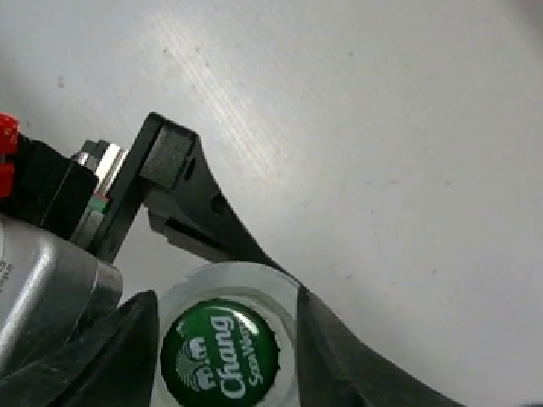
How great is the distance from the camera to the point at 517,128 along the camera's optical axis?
1.532ft

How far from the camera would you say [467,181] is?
0.46m

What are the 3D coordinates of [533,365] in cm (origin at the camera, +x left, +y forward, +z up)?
(-19.1, 43.9, -11.9)

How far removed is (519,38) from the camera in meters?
0.48

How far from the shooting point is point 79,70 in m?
0.46

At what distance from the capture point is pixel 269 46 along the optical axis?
0.47 metres

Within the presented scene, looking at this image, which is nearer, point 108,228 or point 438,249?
point 108,228

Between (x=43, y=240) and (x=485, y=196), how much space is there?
0.39 metres

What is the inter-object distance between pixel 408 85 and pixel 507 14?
0.325 feet

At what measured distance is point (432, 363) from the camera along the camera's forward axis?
0.44 m

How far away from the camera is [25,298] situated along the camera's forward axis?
119 mm

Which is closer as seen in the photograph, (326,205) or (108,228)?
(108,228)

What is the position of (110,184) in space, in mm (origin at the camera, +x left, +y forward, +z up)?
(49, 181, 6)

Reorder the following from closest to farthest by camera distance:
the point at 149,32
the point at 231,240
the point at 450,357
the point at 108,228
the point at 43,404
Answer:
1. the point at 43,404
2. the point at 108,228
3. the point at 231,240
4. the point at 450,357
5. the point at 149,32

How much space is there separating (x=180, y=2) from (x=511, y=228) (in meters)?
0.31

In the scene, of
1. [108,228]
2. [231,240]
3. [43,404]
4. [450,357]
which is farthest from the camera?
[450,357]

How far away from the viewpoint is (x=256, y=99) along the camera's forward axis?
1.514 ft

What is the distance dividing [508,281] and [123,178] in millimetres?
353

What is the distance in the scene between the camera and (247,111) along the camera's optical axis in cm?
46.0

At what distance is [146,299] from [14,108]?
0.37 metres

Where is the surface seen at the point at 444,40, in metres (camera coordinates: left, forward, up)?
(-0.134, 0.476, 0.126)

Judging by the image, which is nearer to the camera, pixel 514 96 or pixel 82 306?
pixel 82 306

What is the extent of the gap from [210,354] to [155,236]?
0.976ft
